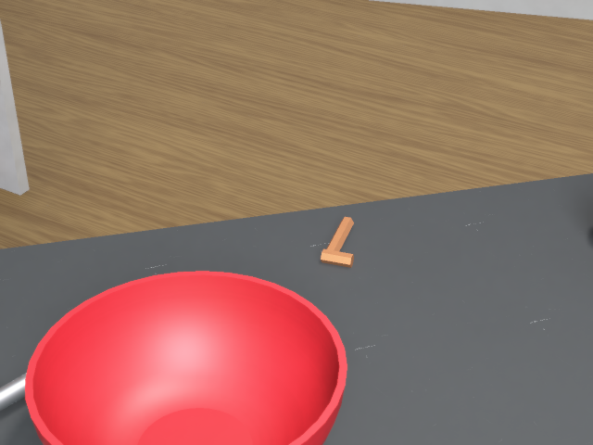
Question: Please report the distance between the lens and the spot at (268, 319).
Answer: 0.47 meters

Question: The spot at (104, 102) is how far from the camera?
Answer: 3.44 meters

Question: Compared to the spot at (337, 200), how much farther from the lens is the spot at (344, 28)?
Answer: 1.01 meters

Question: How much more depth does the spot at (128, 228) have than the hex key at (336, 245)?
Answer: 2.24 meters

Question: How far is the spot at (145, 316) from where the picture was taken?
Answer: 0.47 meters

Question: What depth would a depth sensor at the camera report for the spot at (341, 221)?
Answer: 0.59 meters

